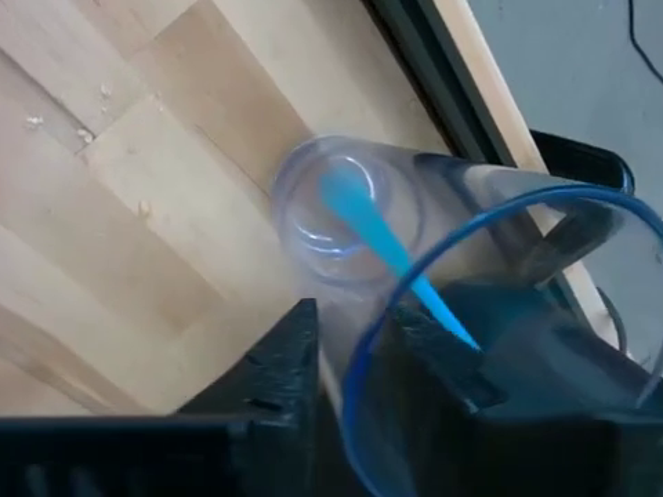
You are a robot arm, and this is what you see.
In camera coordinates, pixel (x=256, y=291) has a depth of 0.24m.
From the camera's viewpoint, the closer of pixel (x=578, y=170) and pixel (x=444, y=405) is pixel (x=444, y=405).
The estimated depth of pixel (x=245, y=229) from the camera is 0.23m.
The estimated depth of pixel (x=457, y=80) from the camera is 0.22m.
